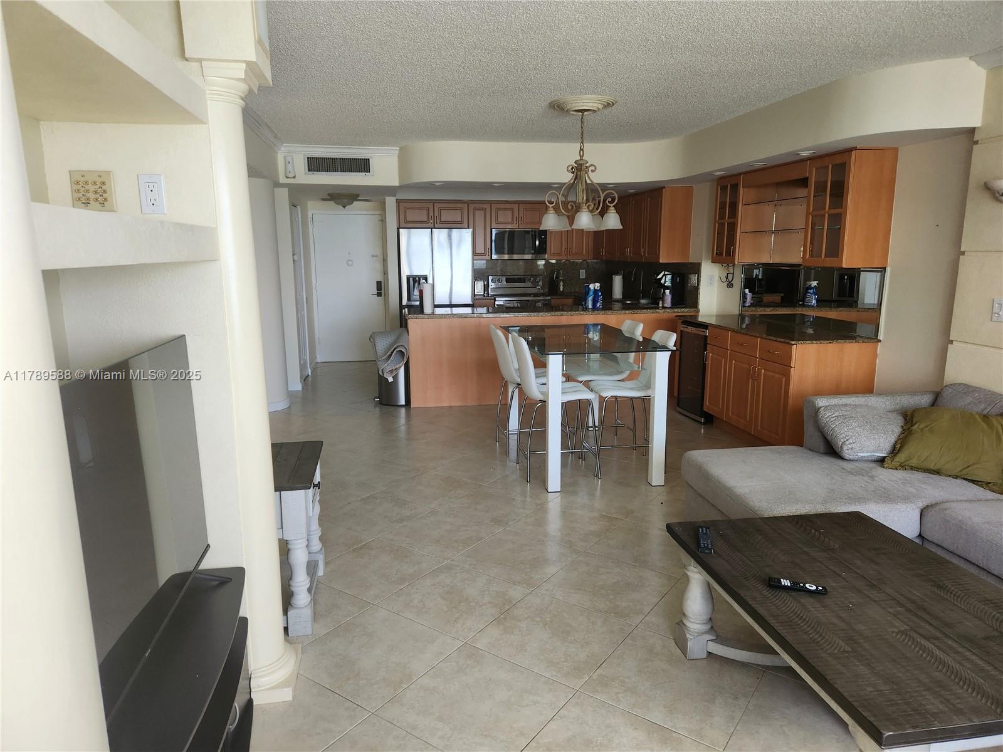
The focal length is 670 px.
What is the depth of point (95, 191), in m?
1.935
